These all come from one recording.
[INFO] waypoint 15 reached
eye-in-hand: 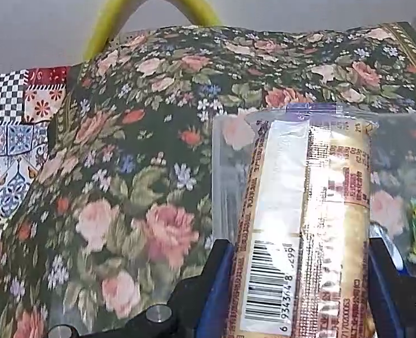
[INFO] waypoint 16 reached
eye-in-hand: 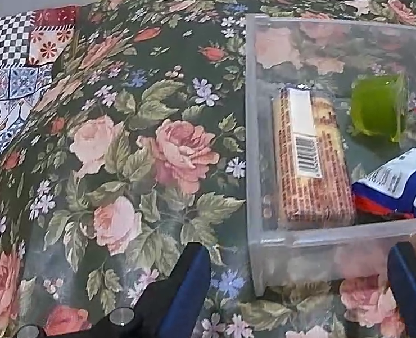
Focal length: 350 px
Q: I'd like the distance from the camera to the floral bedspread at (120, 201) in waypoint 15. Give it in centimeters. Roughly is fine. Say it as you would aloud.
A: Thirty-one centimetres.
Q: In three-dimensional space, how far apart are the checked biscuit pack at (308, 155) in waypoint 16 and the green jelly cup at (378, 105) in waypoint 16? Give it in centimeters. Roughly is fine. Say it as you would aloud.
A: Six centimetres.
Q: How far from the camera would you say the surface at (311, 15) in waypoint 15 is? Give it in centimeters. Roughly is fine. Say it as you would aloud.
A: One hundred thirty-five centimetres.
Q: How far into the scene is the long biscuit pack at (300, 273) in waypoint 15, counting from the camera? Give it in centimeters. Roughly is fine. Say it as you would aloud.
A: Ten centimetres.
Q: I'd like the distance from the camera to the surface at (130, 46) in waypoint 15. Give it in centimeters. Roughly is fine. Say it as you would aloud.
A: Sixty-two centimetres.
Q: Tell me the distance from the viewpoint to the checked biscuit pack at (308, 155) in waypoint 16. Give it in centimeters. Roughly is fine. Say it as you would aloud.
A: Nineteen centimetres.
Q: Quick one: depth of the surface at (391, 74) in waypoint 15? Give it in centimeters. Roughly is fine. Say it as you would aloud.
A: Forty-six centimetres.
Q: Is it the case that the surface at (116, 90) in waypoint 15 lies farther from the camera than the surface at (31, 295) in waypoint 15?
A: Yes.
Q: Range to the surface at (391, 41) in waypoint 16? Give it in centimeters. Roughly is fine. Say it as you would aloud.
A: Twenty-one centimetres.
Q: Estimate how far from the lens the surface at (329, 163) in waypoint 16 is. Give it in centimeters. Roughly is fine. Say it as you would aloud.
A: Nineteen centimetres.
